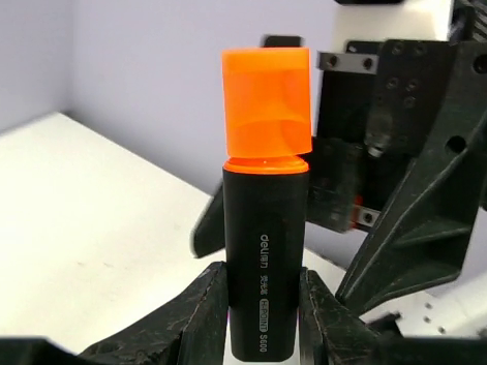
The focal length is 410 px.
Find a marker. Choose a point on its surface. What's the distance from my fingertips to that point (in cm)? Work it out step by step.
Where the fingertips would meet: pixel (263, 276), depth ≈ 14.9 cm
Marker: pixel (265, 80), depth ≈ 11.5 cm
Forward = object depth − fingertip depth = 11.5 − 14.9 = -3.4 cm
Right of the fingertips ≈ 0.2 cm
Down from the fingertips ≈ -6.0 cm
Total distance = √(forward² + right² + down²) = √((-3.4)² + 0.2² + (-6.0)²) = 6.9 cm
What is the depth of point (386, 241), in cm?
14.8
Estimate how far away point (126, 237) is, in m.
0.668
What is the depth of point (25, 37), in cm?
67.9
